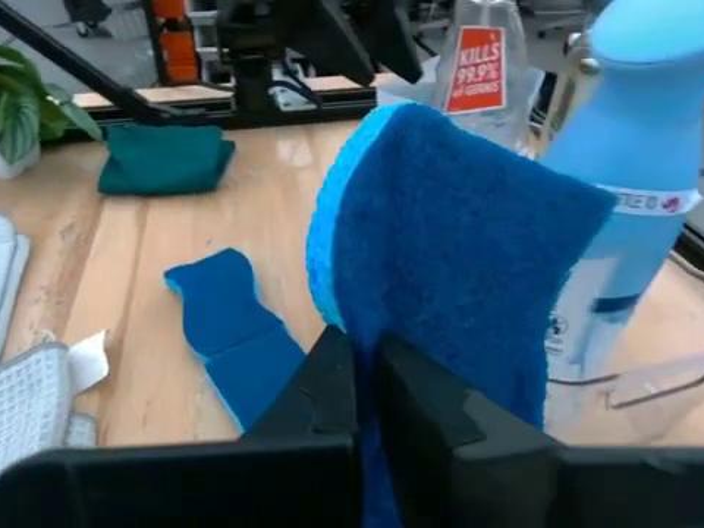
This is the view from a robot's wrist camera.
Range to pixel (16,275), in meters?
0.389 meters
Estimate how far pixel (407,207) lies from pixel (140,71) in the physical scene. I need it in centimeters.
286.7 centimeters
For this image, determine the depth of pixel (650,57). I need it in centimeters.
14.8 centimeters
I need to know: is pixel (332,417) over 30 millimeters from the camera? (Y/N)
Y
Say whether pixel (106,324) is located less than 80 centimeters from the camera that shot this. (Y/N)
Y
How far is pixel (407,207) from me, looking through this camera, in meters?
0.108 meters
